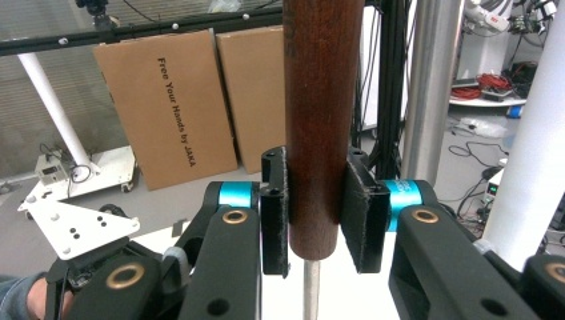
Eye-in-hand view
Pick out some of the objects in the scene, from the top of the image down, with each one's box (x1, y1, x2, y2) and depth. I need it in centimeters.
- brown cardboard box: [217, 27, 285, 173], 175.8 cm
- brown cardboard box: [95, 31, 237, 189], 178.7 cm
- white pole: [17, 53, 93, 180], 172.6 cm
- red cable: [477, 73, 512, 91], 248.7 cm
- red cable: [452, 87, 481, 100], 253.9 cm
- white wheeled base: [19, 147, 136, 212], 221.8 cm
- white triangular plate: [28, 200, 140, 260], 24.9 cm

